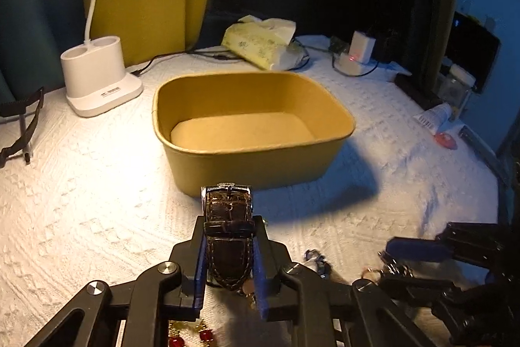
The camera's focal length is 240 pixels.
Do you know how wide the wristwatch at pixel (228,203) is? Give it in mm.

21 millimeters.

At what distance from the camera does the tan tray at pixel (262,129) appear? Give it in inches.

9.7 inches.

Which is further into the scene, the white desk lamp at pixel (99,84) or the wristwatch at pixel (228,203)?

The white desk lamp.

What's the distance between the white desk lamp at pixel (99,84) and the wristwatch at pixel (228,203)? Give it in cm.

27.5 centimeters.

